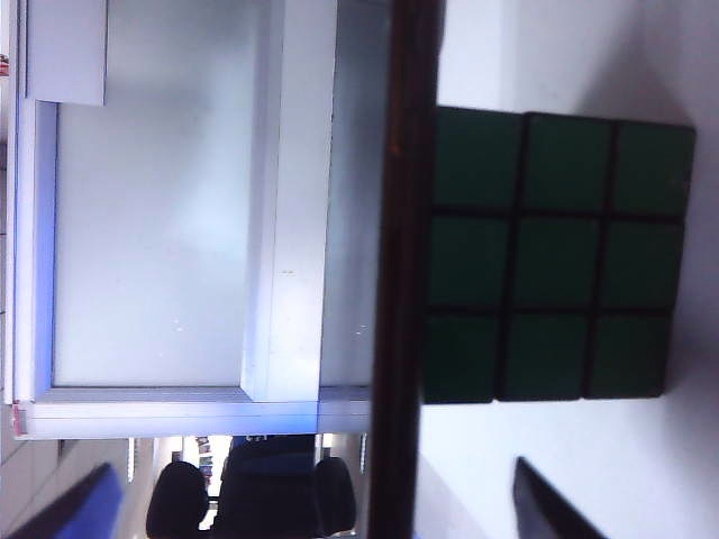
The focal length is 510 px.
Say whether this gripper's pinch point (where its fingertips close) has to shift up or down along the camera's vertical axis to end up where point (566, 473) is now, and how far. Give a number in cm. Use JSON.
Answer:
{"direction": "down", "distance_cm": 2.4}

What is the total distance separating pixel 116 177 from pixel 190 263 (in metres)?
0.138

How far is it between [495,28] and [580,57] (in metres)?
0.072

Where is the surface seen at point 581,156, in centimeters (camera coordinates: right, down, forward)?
(4.0, -2.1, 9.6)

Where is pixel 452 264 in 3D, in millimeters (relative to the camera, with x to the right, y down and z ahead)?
(16, -1, 94)

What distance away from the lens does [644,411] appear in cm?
12.1

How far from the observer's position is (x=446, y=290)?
94 mm

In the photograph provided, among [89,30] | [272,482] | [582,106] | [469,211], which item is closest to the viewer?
[469,211]

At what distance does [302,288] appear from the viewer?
2.225 ft

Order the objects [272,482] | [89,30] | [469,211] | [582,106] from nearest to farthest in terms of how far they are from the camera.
[469,211] < [582,106] < [89,30] < [272,482]

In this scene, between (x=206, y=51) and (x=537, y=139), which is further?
(x=206, y=51)

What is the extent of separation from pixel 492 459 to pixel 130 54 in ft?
2.108

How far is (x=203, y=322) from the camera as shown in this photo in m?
0.678

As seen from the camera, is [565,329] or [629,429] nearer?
[565,329]

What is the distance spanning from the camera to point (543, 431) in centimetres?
16.5

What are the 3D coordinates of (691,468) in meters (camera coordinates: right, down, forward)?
(0.068, 0.042, 0.107)

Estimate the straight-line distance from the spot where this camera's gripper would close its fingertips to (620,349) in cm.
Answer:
6.4

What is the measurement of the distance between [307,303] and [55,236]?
0.321 meters

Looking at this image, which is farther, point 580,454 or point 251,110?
point 251,110

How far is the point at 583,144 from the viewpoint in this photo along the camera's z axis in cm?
9.6

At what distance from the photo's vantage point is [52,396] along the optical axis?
641 millimetres

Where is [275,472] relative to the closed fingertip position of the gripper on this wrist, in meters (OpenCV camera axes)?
(-0.268, 0.592, 1.481)

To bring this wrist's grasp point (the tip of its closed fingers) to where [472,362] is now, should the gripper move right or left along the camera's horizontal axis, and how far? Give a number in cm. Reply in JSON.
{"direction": "right", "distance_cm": 2.9}

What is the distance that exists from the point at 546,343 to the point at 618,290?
0.018 meters

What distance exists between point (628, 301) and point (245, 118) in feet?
2.067

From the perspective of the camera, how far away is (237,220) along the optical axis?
26.46 inches

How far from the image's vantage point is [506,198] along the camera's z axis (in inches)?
3.70
